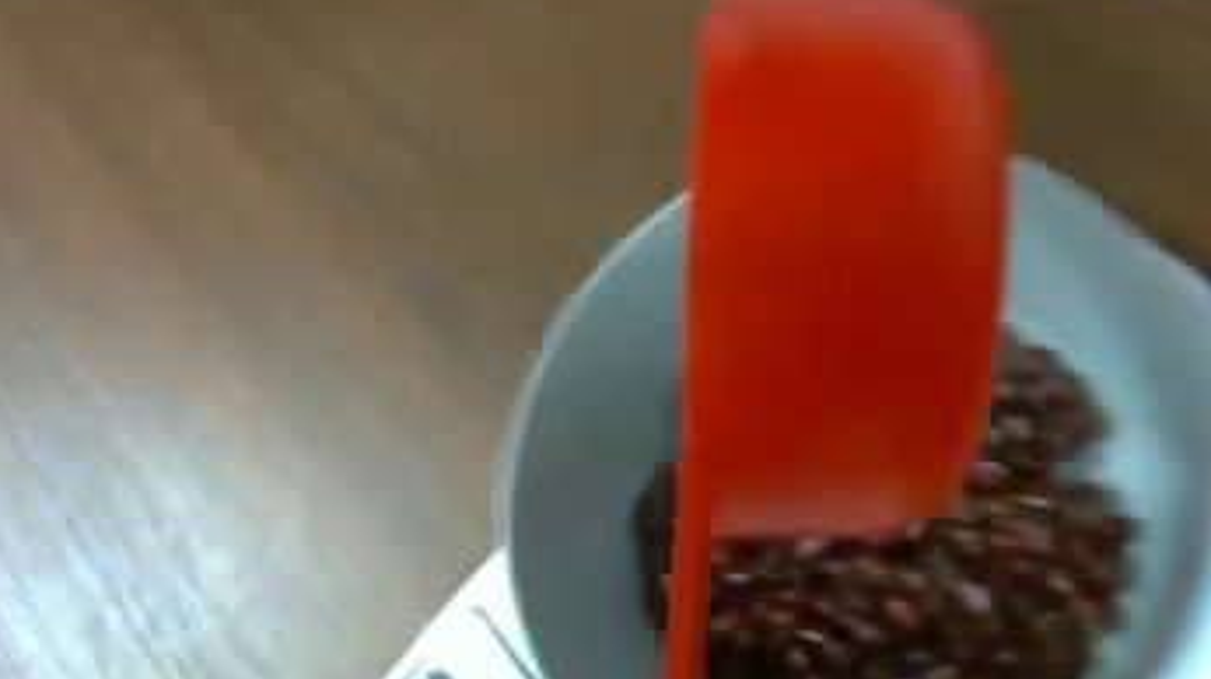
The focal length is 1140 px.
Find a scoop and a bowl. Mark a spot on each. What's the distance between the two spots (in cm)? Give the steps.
Scoop: pixel (845, 211), depth: about 9.4 cm
Bowl: pixel (1104, 309), depth: about 19.3 cm
Gap in the image plane: about 5.7 cm
Depth gap = 19.3 - 9.4 = 9.9 cm
Distance = sqrt(gap in the image plane^2 + depth gap^2) = sqrt(5.7^2 + 9.9^2) = 11.4 cm
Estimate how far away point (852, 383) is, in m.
0.10
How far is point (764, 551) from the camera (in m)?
0.22
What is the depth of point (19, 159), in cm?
45.1
